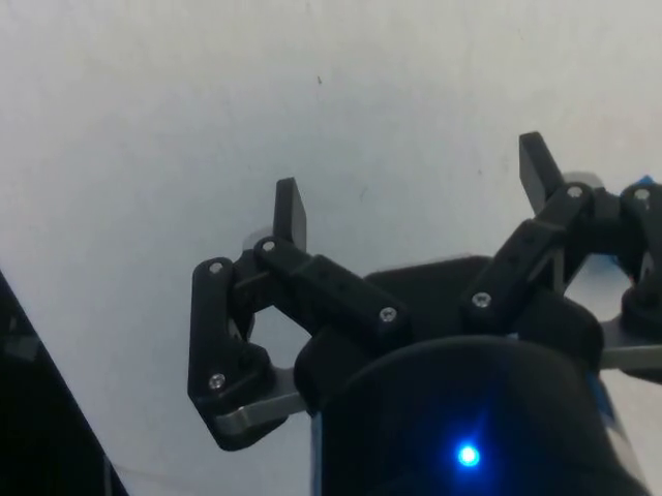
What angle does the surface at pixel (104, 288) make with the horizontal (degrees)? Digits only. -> 0
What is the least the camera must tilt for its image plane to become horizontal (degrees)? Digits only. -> 31
